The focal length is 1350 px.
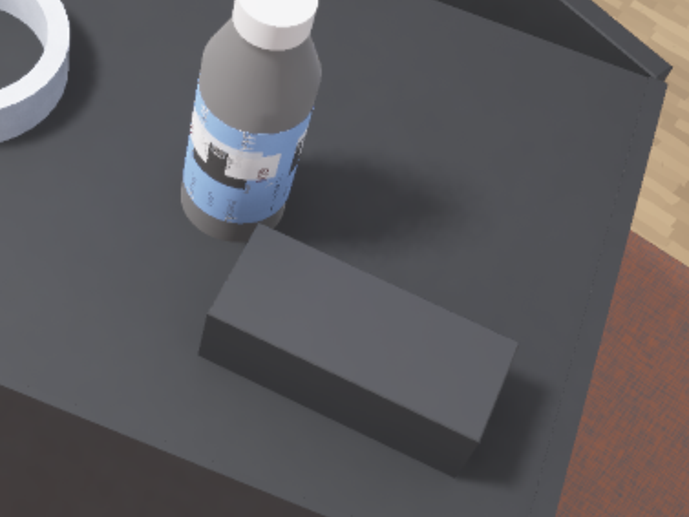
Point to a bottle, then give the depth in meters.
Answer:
[253, 106], 0.514 meters

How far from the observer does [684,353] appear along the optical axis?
3.483ft

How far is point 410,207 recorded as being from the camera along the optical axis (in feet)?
2.03

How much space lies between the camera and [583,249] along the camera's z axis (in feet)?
2.05

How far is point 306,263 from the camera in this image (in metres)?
0.55

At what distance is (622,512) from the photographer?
3.207 feet

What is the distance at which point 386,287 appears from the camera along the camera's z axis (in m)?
0.55

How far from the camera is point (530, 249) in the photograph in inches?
24.41

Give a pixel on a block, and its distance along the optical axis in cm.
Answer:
[357,349], 53.2 cm
